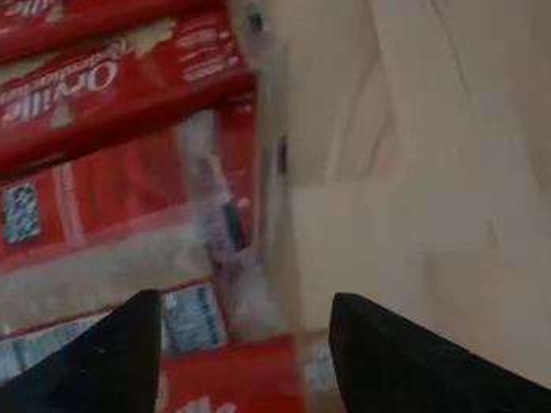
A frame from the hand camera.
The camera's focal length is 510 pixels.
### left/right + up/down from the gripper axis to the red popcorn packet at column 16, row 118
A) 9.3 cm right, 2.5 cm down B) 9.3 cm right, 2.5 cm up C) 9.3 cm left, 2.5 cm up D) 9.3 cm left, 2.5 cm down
C) 9.3 cm left, 2.5 cm up

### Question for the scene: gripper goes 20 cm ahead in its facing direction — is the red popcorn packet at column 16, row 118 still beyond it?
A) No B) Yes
A) No

